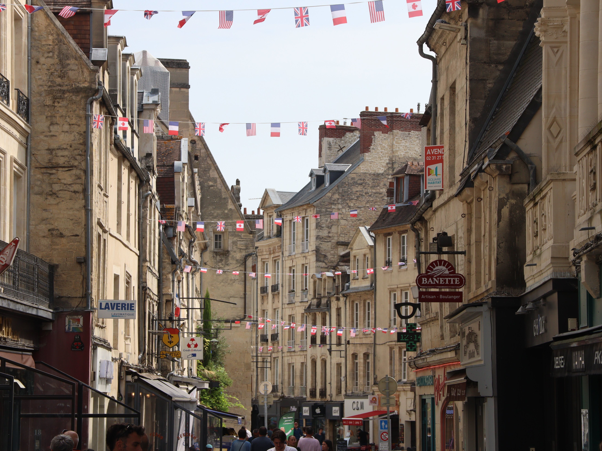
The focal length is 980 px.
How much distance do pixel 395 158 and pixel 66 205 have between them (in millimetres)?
36461

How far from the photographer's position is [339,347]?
5142cm

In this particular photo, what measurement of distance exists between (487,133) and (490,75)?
46.6 inches

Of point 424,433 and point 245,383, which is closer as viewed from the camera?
point 424,433

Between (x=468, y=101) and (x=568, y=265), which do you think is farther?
(x=468, y=101)

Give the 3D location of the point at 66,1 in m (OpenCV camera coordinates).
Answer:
(-5.32, -5.08, 22.23)

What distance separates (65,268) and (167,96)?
29.6m

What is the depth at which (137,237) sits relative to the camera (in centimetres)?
2678

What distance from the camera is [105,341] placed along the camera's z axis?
20.3m

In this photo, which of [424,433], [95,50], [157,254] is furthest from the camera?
[157,254]

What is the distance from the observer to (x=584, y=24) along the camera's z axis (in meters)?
10.2

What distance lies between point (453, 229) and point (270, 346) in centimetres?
4326

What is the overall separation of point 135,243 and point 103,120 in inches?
264

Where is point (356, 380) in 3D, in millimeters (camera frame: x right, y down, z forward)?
(2785, 7801, 49396)

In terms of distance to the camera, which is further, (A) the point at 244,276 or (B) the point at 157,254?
(A) the point at 244,276

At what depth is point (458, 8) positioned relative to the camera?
54.8 feet

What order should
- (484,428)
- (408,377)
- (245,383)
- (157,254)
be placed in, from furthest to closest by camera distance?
1. (245,383)
2. (408,377)
3. (157,254)
4. (484,428)

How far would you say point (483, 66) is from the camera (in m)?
18.3

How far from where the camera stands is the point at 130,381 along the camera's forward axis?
946 inches

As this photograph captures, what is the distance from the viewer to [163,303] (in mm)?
33061

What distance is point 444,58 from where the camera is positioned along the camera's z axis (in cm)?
2119

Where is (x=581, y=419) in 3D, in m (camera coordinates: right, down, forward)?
(3.19, 2.21, 11.19)

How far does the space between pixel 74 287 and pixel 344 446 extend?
16690 millimetres
